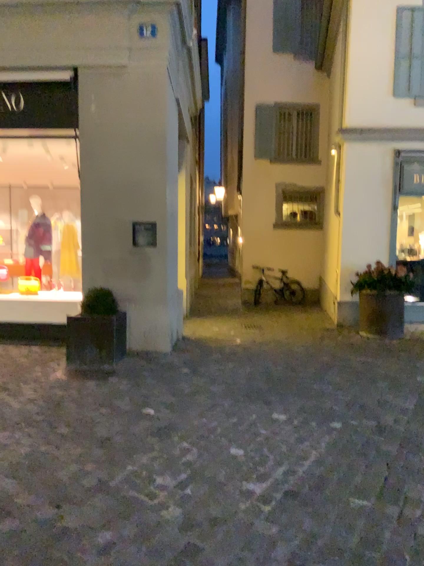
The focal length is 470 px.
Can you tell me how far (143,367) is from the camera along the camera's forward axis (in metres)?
4.77

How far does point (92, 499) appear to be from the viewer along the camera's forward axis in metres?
2.27

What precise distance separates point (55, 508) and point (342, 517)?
52.3 inches

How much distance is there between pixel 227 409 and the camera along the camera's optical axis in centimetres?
360

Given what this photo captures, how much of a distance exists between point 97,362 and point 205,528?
2965 mm

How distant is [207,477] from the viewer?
2475mm

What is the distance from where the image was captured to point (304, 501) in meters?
2.26

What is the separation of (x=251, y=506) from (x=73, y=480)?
949 millimetres

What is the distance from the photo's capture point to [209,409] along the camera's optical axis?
3.59 metres

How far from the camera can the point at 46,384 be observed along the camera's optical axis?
4082mm

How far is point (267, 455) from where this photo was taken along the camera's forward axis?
2766 millimetres

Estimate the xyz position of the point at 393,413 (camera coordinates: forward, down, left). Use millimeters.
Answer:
(3594, 1043, -1390)

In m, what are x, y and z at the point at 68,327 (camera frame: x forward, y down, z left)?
(4.98, 0.53, 1.51)

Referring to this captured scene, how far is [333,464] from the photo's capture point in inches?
105

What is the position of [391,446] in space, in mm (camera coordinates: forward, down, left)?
(2971, 1071, -1135)

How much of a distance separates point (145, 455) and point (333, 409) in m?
1.63
